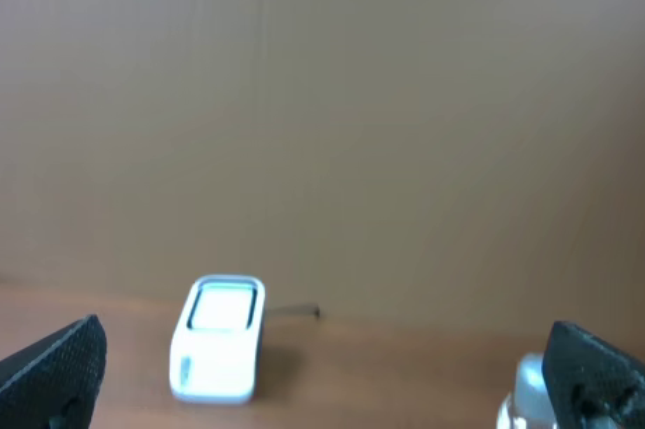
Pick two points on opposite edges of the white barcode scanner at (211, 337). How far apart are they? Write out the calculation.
Actual size ~ 9.1 cm
Endpoints: (174, 333), (259, 344)
Size in the image = sqrt((259 - 174)**2 + (344 - 333)**2) = 86 px
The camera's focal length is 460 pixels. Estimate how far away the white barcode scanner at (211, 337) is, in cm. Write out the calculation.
Distance = focal length * actual size / size in the image = 460 * 9.1 / 86 = 48.7 cm
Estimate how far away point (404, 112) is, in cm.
60.1
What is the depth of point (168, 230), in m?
0.679
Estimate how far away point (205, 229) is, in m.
0.670
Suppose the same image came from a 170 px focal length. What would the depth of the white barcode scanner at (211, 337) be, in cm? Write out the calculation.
Distance = focal length * actual size / size in the image = 170 * 9.1 / 86 = 18.0 cm
